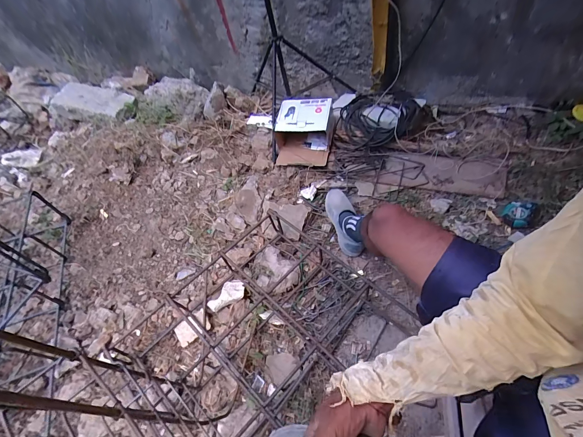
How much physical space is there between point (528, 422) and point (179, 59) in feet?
6.251

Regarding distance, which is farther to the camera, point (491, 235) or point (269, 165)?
point (269, 165)

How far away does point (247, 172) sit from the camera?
4.058 feet

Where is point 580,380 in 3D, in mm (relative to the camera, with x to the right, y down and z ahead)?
(307, 173, 311)

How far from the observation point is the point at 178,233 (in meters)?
1.090

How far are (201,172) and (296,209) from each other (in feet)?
1.541

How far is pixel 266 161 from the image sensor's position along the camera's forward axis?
1.267m

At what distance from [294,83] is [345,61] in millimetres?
267

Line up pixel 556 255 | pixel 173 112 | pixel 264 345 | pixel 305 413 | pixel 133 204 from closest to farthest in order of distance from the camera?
pixel 556 255, pixel 305 413, pixel 264 345, pixel 133 204, pixel 173 112

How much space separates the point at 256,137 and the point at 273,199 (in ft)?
1.331

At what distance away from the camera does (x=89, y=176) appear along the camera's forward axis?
1262 millimetres

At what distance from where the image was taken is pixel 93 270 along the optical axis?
40.52 inches

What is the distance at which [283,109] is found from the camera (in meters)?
1.239

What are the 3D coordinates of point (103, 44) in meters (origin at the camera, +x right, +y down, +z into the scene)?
(-1.107, -1.028, 1.726)

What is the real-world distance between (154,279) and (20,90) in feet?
5.546

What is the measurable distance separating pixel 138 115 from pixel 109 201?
1.884ft

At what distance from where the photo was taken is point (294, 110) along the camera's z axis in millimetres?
1241

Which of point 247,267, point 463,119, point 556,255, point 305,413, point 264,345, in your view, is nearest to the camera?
point 556,255

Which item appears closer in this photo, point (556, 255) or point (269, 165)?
point (556, 255)

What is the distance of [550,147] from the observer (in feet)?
3.795

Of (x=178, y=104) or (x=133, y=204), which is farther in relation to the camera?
(x=178, y=104)

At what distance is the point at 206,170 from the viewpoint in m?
1.265

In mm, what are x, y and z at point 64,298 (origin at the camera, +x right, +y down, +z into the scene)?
(-752, 264, 972)
